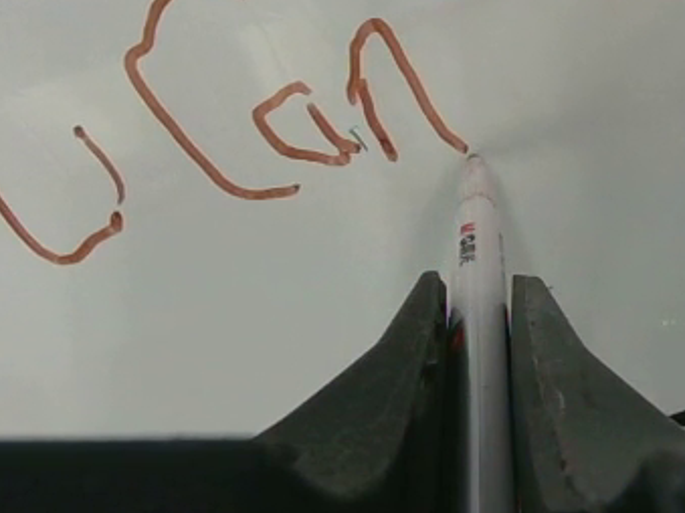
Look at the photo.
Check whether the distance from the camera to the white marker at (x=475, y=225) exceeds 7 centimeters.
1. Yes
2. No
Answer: 1
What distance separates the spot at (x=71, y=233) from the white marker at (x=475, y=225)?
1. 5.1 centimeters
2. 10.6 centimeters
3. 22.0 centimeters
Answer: 2
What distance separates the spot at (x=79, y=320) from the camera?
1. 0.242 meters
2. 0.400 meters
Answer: 1
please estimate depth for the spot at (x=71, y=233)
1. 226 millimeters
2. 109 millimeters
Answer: 1
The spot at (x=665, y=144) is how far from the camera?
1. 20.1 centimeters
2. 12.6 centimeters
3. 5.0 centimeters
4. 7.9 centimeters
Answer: 1
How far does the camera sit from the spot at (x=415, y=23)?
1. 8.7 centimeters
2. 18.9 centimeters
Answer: 2
